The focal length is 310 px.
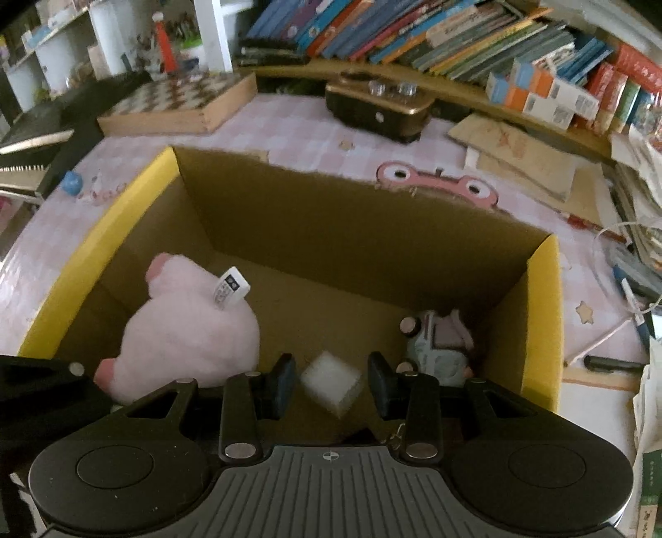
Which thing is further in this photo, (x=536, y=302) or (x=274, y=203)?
(x=274, y=203)

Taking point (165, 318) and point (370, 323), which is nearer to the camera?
point (165, 318)

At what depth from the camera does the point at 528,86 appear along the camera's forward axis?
32.3 centimetres

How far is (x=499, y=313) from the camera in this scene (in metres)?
0.166

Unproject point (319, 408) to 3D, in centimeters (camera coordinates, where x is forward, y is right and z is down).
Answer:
(19.8, -0.9, 8.3)

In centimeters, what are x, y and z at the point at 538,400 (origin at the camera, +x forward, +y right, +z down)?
(9.5, 8.0, 4.5)

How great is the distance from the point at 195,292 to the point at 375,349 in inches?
5.42

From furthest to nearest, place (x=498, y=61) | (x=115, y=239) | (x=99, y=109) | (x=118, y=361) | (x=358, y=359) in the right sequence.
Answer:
(x=99, y=109) > (x=498, y=61) > (x=358, y=359) > (x=115, y=239) > (x=118, y=361)

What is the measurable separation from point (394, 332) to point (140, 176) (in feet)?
0.671

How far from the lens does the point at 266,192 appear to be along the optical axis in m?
0.173

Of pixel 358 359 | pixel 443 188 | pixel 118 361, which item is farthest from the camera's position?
pixel 443 188

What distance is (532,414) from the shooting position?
0.205 ft

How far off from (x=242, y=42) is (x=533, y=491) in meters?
0.641

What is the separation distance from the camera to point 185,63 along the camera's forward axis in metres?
0.463

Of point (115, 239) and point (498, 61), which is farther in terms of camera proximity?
point (498, 61)

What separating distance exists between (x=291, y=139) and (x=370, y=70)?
0.207 metres

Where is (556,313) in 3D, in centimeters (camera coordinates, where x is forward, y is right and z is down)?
(10.5, 9.4, 1.1)

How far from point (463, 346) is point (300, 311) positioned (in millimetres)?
124

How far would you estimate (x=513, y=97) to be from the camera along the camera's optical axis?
0.347 m

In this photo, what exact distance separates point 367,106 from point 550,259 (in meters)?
0.302

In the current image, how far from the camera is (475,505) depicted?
3.9cm

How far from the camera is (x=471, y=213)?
0.136 metres

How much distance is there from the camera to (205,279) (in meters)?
0.131
